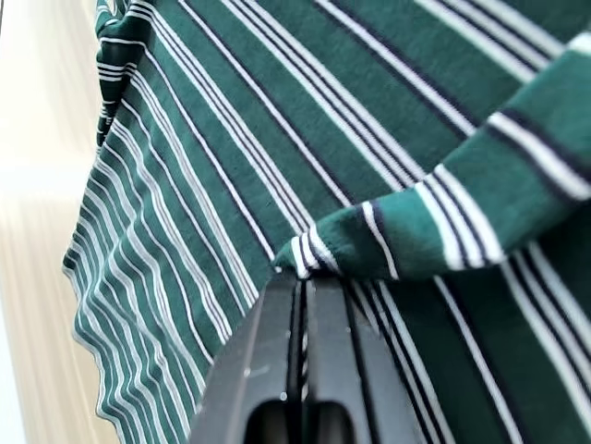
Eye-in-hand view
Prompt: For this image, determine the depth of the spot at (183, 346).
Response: Maybe 13.9 cm.

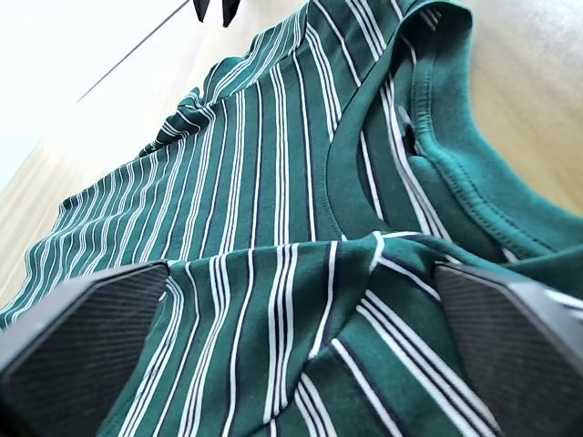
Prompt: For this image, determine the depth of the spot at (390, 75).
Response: Maybe 14.5 cm.

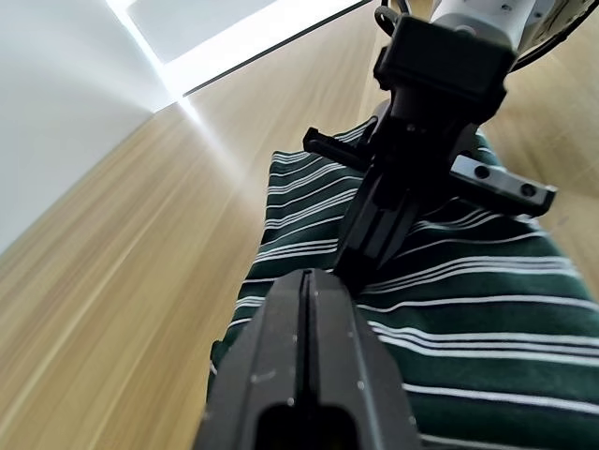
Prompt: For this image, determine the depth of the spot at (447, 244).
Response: Maybe 15.4 cm.

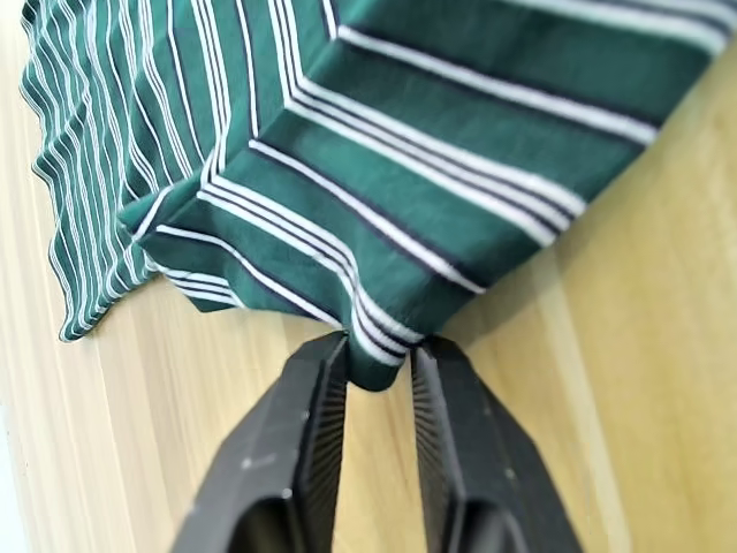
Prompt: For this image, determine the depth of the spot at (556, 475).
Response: Maybe 9.5 cm.

